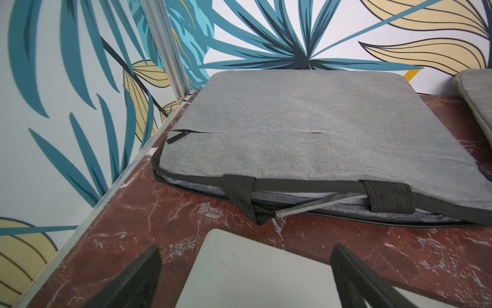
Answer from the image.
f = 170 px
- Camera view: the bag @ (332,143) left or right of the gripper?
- Right
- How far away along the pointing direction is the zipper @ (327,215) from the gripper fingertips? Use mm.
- 80 millimeters
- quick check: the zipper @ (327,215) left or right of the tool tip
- Right
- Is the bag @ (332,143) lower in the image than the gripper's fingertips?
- No
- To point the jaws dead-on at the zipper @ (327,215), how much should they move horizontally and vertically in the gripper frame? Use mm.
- 91 millimeters right and 56 millimeters down
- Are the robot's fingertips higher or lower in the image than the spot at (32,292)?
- Higher
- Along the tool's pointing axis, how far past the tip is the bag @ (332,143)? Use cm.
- 12.3 centimeters
